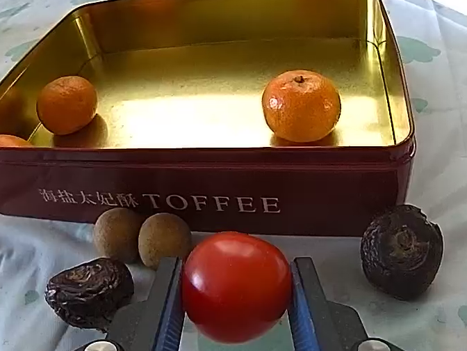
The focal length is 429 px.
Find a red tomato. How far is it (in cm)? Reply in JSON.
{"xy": [236, 286], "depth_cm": 10.4}
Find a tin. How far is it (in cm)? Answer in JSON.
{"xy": [196, 199], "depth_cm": 18.2}
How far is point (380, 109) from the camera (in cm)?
24.2
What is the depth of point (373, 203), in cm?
16.7
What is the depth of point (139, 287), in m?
0.178
